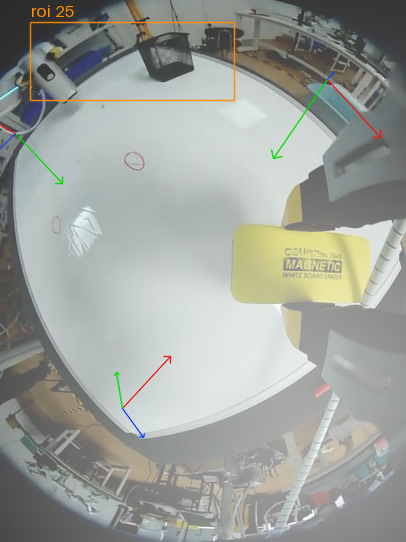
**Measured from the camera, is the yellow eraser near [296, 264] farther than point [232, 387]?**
no

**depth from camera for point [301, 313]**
7.6 cm

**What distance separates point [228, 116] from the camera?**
17.7 cm

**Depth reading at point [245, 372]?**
18.2 cm

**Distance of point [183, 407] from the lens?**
19.1 cm

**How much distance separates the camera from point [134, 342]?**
19.4 cm

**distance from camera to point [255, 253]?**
9.6 cm

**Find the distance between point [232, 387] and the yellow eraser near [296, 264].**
17.8 cm

